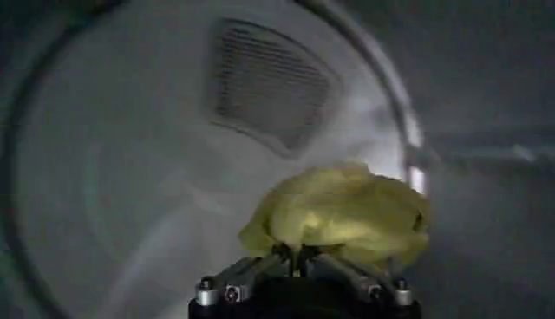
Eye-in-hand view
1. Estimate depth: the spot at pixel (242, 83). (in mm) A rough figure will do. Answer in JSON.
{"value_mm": 220}
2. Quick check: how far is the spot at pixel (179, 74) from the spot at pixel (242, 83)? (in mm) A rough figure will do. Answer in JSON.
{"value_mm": 48}
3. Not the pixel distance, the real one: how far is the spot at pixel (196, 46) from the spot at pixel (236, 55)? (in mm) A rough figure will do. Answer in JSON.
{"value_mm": 29}
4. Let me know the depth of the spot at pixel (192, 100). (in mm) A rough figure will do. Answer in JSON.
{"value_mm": 223}
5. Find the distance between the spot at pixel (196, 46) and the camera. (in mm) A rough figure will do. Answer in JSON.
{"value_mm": 209}
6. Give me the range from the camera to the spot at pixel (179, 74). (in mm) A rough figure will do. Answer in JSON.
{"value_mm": 216}
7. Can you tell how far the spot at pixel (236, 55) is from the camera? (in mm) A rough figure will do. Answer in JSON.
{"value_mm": 212}
